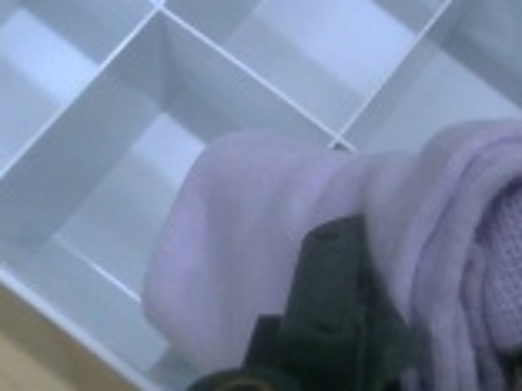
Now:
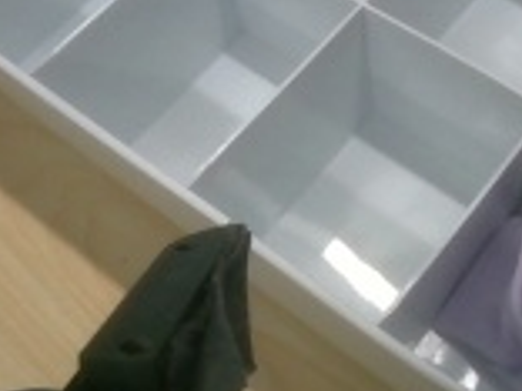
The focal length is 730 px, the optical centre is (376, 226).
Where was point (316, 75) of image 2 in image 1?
[108, 77]
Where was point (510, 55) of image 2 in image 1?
[324, 32]
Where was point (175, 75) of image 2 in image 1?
out of view
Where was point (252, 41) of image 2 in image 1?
out of view
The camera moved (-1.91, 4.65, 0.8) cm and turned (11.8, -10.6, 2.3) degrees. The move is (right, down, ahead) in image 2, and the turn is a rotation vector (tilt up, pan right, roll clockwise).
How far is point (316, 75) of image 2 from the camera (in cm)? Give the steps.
In image 1: (108, 77)
Lens distortion: small
With the camera's turn undone = (108, 77) rotated by (-11.8, 10.6, -2.3) degrees = (254, 241)
Parallax in y = 241 − 75 = 166 px
Pixels from centre = 241 − 226 = 15 px
Depth = (focal length × move down − pixels from centre × move ahead) ÷ parallax = (730 × 4.65 − 15 × 0.8) ÷ 166 = (3394.5 − 12) ÷ 166 = 3382.5 ÷ 166 = 20.4 cm
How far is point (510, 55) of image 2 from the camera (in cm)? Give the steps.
In image 1: (324, 32)
Lens distortion: small
With the camera's turn undone = (324, 32) rotated by (-11.8, 10.6, -2.3) degrees = (455, 186)
Parallax in y = 186 − 55 = 131 px
Pixels from centre = 186 − 226 = -40 px
Depth = (focal length × move down − pixels from centre × move ahead) ÷ parallax = (730 × 4.65 − (-40) × 0.8) ÷ 131 = (3394.5 − (-32)) ÷ 131 = 3426.5 ÷ 131 = 26.2 cm
